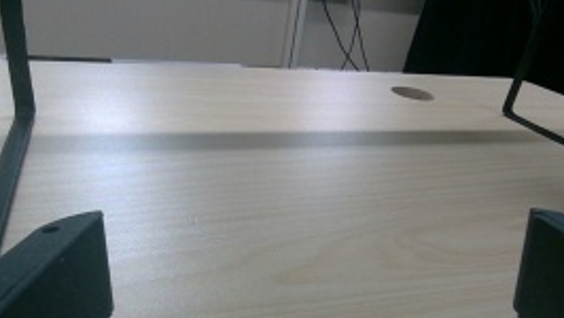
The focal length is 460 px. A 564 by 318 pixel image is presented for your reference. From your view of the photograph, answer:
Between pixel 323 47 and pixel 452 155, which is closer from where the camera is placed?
pixel 452 155

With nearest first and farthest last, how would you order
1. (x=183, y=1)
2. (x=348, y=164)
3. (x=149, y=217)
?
(x=149, y=217) → (x=348, y=164) → (x=183, y=1)

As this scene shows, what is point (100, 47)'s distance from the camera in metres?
1.465

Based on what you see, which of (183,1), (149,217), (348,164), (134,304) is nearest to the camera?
(134,304)

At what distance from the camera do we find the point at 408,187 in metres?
0.276

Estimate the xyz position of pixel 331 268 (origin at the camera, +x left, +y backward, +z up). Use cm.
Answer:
(-2.1, -19.3, -4.7)

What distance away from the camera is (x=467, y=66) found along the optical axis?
142.2cm

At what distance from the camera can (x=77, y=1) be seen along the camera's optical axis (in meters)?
1.388

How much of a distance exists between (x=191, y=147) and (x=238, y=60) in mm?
1388

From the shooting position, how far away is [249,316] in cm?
16.1

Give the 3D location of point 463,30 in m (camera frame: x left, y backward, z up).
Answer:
(-0.542, -1.415, 0.382)

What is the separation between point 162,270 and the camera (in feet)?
0.583

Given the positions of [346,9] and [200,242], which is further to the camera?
[346,9]

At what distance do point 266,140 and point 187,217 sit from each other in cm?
10.5

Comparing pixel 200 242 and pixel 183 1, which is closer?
pixel 200 242

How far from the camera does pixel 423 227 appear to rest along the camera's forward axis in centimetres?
23.6

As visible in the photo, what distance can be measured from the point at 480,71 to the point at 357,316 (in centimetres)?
140.2

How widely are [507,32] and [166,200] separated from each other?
140.7 centimetres

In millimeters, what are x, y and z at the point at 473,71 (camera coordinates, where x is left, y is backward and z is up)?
(-576, -1413, 262)

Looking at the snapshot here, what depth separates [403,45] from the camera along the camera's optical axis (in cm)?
178.9

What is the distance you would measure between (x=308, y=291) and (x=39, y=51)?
149.6cm

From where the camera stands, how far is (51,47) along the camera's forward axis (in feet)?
4.659

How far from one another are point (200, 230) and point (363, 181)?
0.366 feet
